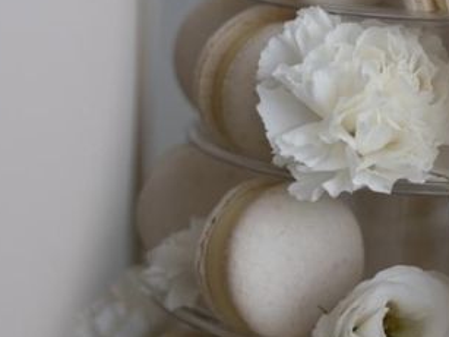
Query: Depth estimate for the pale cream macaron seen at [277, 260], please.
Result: 0.757 meters
